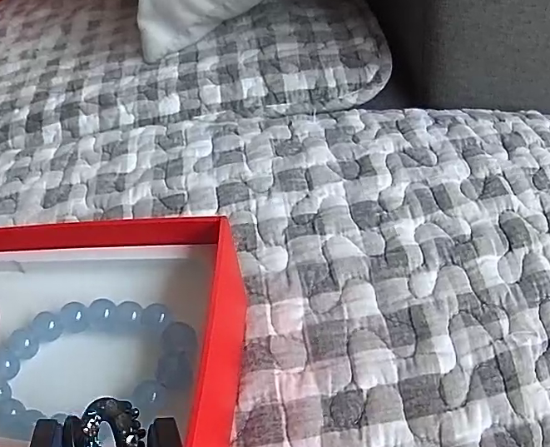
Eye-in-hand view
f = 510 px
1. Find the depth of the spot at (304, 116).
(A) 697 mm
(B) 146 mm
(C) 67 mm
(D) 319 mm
D
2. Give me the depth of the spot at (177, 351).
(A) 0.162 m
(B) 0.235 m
A
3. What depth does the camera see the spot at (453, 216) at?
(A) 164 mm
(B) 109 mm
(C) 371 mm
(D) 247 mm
D
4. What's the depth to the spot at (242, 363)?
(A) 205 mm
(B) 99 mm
A
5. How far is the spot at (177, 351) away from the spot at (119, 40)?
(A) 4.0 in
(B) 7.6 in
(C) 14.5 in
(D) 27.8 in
C
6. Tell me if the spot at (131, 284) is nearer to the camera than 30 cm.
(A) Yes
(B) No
A
